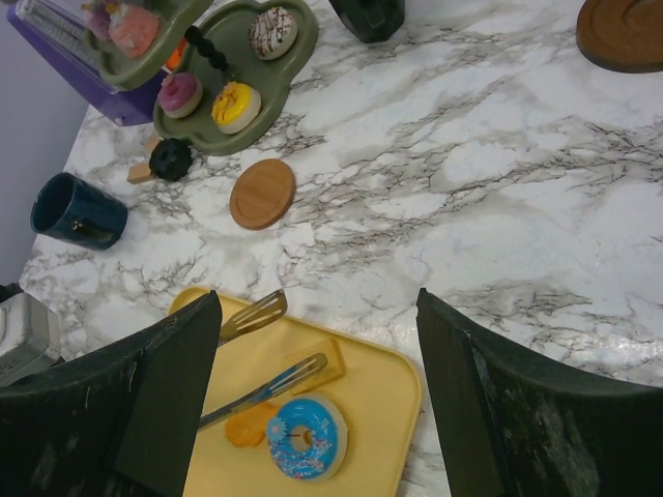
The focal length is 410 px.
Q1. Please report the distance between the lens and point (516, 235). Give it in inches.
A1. Somewhere near 13.4 inches.

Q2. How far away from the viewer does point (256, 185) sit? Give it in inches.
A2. Point (256, 185) sits about 19.1 inches away.

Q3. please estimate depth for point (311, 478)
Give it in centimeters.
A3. The camera is 31.9 centimeters from point (311, 478).

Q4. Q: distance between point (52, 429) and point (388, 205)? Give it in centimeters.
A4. Approximately 36.3 centimeters.

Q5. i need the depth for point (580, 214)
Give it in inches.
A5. Maybe 12.7 inches.

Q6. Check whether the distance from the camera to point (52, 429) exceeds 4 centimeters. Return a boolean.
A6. True

